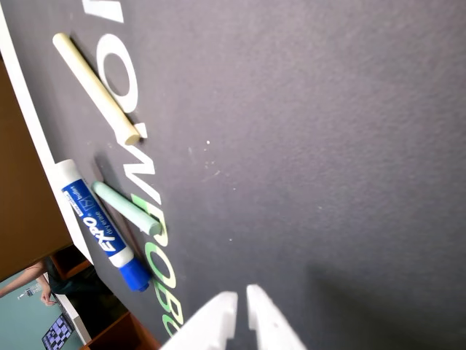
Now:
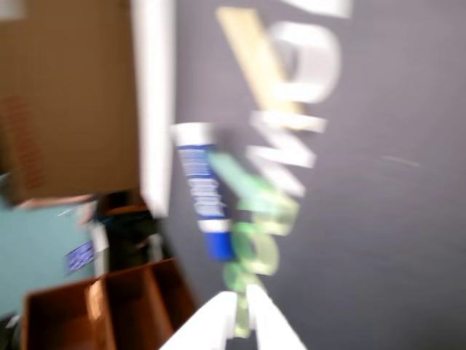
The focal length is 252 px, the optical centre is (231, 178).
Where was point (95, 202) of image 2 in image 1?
[48, 270]
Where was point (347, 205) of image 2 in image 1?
[188, 198]
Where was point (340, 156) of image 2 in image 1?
[164, 155]
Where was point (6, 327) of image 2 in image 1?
out of view
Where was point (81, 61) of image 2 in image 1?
out of view
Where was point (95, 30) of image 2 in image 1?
out of view
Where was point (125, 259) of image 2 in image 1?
[105, 315]
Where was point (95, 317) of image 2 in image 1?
out of view
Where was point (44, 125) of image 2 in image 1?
out of view
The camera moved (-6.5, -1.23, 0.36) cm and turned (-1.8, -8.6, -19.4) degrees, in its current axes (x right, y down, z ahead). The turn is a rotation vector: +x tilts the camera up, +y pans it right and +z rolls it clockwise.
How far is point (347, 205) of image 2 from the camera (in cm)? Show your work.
In image 1: (188, 198)
Lens distortion: small
Without the rotation = (188, 198) rotated by (1.8, 8.6, 19.4) degrees = (223, 181)
Shift in x = 223 − 347 = -124 px
Pixels from centre = 223 − 231 = -8 px
Depth = (focal length × move right − pixels from centre × move ahead) ÷ shift = (252 × (-6.5) − (-8) × 0.36) ÷ (-124) = (-1638 − (-2.88)) ÷ (-124) = -1635.12 ÷ (-124) = 13.2 cm
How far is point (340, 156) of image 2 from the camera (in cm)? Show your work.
In image 1: (164, 155)
Lens distortion: small
Without the rotation = (164, 155) rotated by (1.8, 8.6, 19.4) degrees = (215, 134)
Shift in x = 215 − 340 = -125 px
Pixels from centre = 215 − 231 = -16 px
Depth = (focal length × move right − pixels from centre × move ahead) ÷ shift = (252 × (-6.5) − (-16) × 0.36) ÷ (-125) = (-1638 − (-5.76)) ÷ (-125) = -1632.24 ÷ (-125) = 13.1 cm
